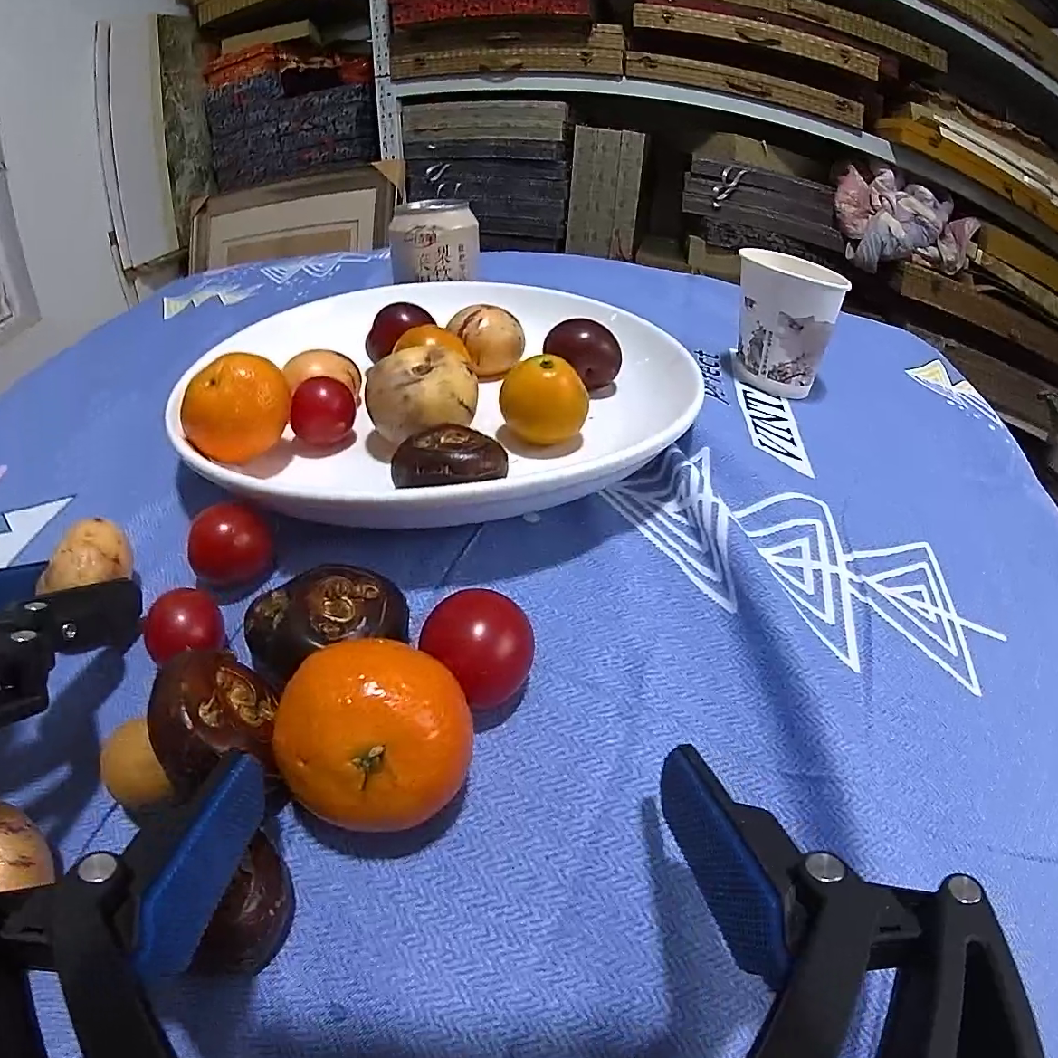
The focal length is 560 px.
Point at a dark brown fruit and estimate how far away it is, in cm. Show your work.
Position in the image: (438, 456)
Opposite edges: (391, 460), (503, 448)
Size in pixels = sqrt((503 - 391)**2 + (460 - 448)**2) = 113 px
Actual size ~ 4.0 cm
Distance = focal length * actual size / size in pixels = 560 * 4.0 / 113 = 19.8 cm
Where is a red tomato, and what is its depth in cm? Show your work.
Position in the image: (478, 632)
Opposite edges: (444, 599), (521, 685)
Size in pixels = sqrt((521 - 444)**2 + (685 - 599)**2) = 115 px
Actual size ~ 3.0 cm
Distance = focal length * actual size / size in pixels = 560 * 3.0 / 115 = 14.6 cm
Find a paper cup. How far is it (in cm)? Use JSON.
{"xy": [789, 297], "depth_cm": 24.3}
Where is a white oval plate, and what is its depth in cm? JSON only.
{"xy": [653, 399], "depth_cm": 24.4}
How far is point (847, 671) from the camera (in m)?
0.153
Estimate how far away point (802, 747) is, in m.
0.133
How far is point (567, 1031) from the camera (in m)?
0.094
